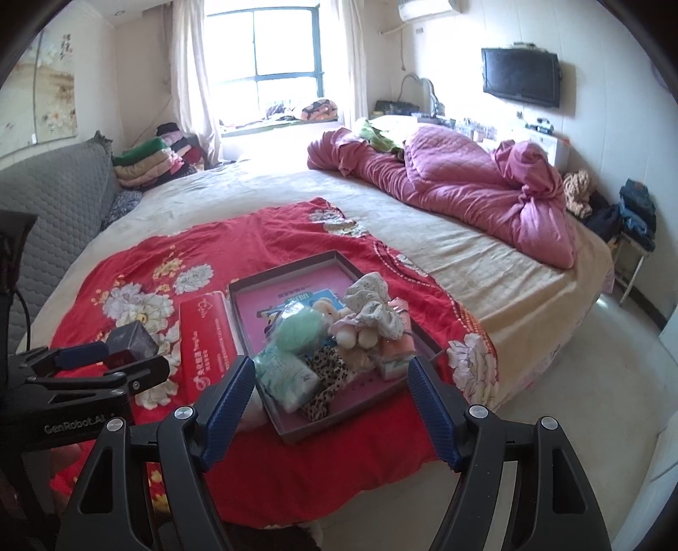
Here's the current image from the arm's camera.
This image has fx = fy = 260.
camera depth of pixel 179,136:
189 centimetres
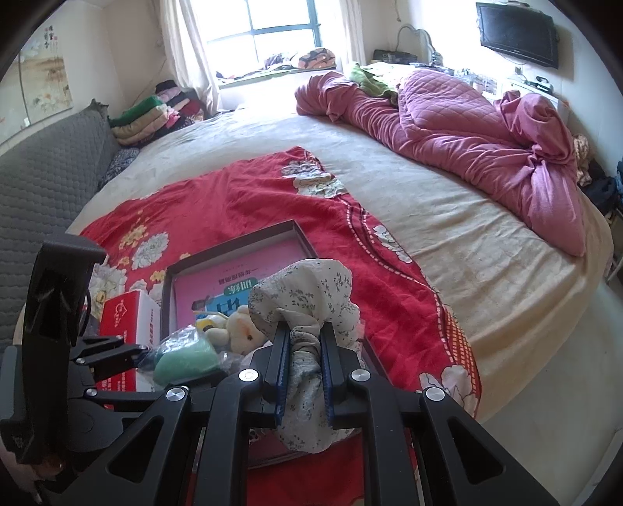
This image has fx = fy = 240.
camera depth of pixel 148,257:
42 centimetres
